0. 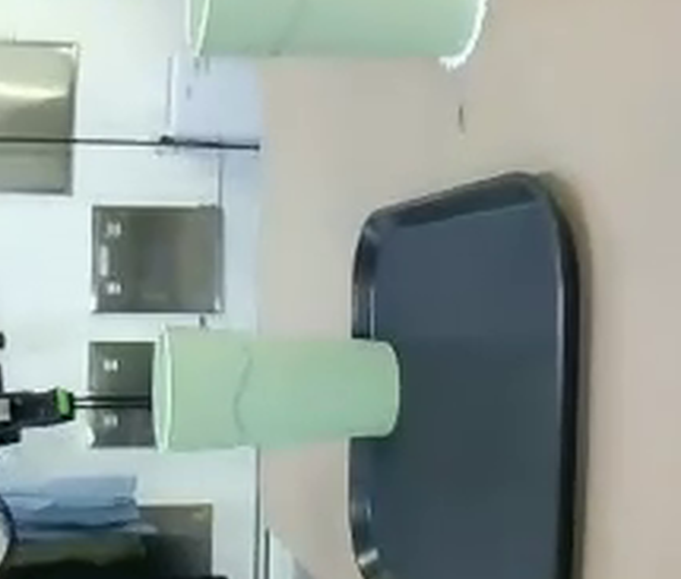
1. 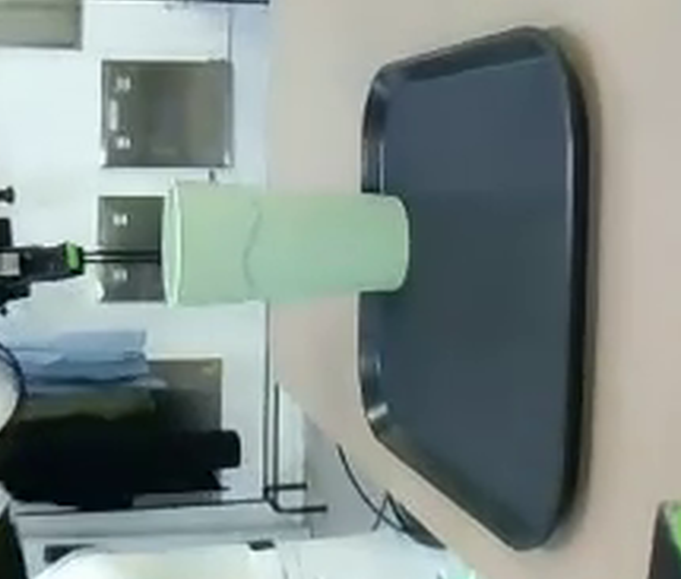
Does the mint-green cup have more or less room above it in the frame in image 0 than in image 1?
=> more
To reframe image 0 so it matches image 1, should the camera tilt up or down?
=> down
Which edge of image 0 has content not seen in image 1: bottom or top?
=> top
